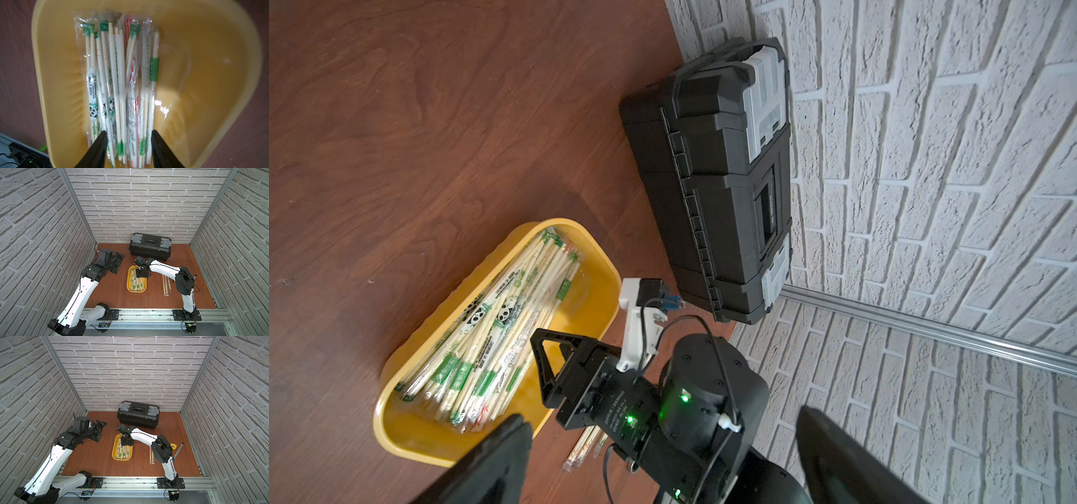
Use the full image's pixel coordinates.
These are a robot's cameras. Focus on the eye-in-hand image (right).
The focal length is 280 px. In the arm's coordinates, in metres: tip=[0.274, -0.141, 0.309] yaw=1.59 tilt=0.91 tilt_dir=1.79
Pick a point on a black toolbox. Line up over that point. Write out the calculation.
Black toolbox: at (719, 174)
Where the gripper would land: (425, 250)
Offset right in the image ≈ 0.282 m
Offset up in the image ≈ 0.059 m
Image right, in the arm's axes = (cos(yaw), sin(yaw)) = (cos(1.59), sin(1.59)) = (-0.019, 1.000)
Image up, in the arm's axes = (-sin(yaw), cos(yaw)) = (-1.000, -0.019)
Move = offset right * image right + offset up * image up = 0.282 * (-0.019, 1.000) + 0.059 * (-1.000, -0.019) = (-0.064, 0.281) m
Target = tip + move = (0.274, -0.141) + (-0.064, 0.281) = (0.210, 0.140) m
Length of the move = sqrt((-0.064)^2 + 0.281^2) = 0.288 m
Lined up to begin with (within 0.02 m)? 0.288 >= 0.02, so no
